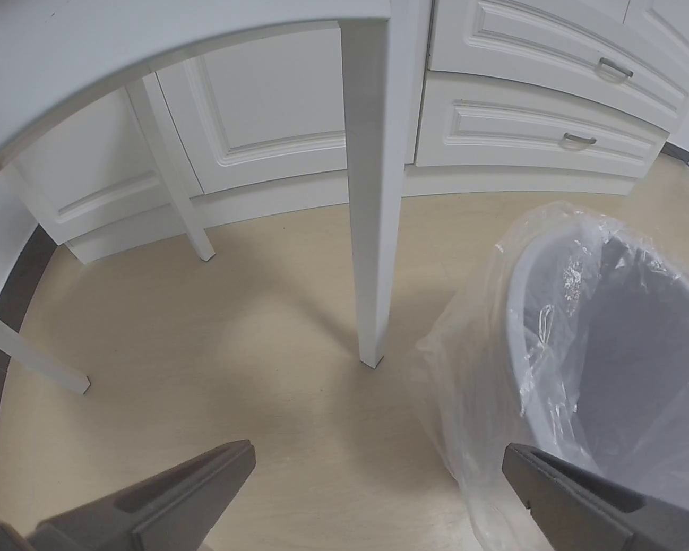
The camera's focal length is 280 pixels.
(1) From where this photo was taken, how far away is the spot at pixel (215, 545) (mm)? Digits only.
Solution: 213
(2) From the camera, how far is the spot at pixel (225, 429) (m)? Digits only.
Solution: 0.308
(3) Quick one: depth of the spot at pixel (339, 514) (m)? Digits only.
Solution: 0.236
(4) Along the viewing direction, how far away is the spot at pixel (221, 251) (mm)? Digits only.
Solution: 519
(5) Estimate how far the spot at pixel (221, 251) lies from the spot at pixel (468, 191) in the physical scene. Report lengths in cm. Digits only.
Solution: 54.7
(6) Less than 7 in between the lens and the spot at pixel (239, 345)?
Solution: nope
